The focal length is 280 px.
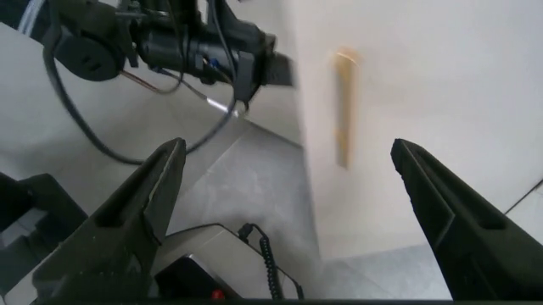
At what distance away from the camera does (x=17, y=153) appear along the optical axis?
0.60m

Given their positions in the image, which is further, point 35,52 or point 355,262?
point 355,262

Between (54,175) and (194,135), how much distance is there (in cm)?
40.9

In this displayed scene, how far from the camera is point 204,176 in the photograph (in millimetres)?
1054

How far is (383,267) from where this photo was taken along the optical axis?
760 mm

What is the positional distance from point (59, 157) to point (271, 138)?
2.160 feet

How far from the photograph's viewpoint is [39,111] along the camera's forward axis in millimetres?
598

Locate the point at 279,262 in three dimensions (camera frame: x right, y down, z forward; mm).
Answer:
(23, 325, 814)

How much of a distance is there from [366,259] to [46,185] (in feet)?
2.71

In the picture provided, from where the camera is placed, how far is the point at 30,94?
1.887 ft

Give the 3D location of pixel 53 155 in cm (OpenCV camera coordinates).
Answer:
(-51.8, 1.1, 65.6)

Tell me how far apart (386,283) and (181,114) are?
30.13 inches

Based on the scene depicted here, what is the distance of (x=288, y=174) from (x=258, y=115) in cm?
24.4

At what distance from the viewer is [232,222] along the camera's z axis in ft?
3.02

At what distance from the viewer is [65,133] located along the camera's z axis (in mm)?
655

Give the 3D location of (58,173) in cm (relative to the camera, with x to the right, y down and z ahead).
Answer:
(-52.5, 5.5, 68.1)

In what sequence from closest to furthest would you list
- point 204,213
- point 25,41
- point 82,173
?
point 25,41
point 82,173
point 204,213

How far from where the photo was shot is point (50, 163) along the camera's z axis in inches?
25.97

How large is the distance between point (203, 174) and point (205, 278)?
0.46 meters

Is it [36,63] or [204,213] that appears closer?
[36,63]

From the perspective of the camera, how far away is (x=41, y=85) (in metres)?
0.58

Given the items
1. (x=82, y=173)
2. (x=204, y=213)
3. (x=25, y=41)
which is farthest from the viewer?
(x=204, y=213)
